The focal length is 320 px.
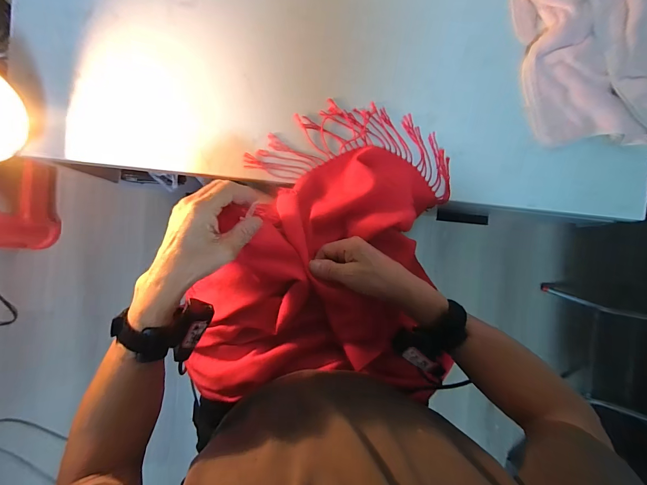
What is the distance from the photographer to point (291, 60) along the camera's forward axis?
465 millimetres

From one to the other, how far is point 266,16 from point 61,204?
0.695 metres

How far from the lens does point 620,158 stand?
53.4cm

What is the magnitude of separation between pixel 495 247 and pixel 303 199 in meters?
0.774

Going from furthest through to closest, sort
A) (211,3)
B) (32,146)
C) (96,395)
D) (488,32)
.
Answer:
(488,32), (211,3), (32,146), (96,395)

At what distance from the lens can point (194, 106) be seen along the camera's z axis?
0.444 metres

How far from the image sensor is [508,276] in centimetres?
100.4

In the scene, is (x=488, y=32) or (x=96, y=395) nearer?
(x=96, y=395)

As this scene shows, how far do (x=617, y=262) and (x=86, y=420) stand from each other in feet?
4.433

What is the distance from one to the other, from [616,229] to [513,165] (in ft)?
2.439

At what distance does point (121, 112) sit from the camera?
42.7 centimetres

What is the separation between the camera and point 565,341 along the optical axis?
3.348ft

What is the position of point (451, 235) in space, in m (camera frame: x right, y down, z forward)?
(0.377, -0.021, 0.956)

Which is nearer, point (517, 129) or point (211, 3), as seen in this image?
point (211, 3)

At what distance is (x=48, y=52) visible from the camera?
16.14 inches

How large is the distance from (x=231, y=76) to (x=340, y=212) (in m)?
0.241

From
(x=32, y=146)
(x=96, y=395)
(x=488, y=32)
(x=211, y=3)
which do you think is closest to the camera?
(x=96, y=395)

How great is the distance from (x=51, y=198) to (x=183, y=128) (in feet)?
1.844

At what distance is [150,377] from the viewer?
1.121 ft

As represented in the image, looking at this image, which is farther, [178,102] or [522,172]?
[522,172]

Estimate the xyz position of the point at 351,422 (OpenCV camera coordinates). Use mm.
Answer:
(27, 169, 306)

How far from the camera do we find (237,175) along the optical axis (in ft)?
1.516

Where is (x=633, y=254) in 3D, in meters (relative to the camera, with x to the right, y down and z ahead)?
(0.945, 0.036, 0.991)
